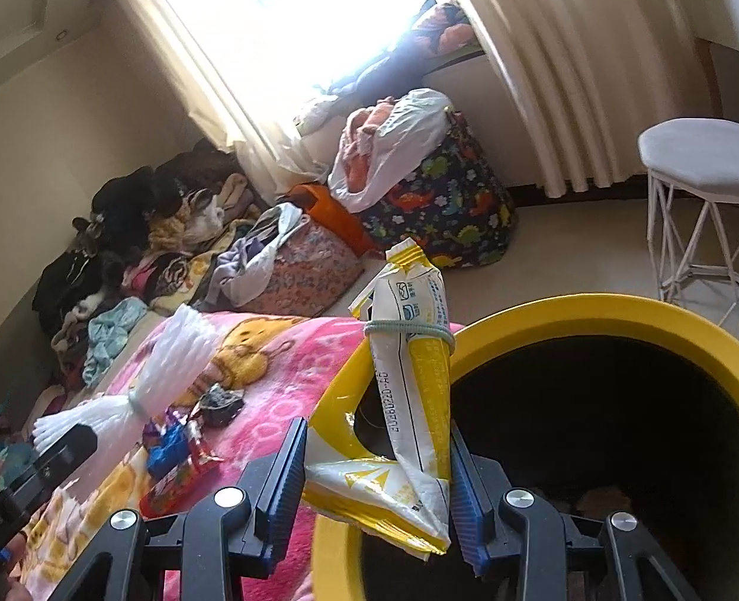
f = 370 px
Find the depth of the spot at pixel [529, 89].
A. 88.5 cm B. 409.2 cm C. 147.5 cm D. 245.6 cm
A
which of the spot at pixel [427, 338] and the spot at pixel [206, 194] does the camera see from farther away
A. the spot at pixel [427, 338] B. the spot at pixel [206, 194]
B
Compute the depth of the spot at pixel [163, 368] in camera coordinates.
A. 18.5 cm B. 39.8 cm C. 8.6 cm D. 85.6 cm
A
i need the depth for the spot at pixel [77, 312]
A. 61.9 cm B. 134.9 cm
B
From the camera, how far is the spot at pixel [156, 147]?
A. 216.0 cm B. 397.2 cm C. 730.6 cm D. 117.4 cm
A
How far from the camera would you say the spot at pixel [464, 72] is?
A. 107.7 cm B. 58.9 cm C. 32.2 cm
A
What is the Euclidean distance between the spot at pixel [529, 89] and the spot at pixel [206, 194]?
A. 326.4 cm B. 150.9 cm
B
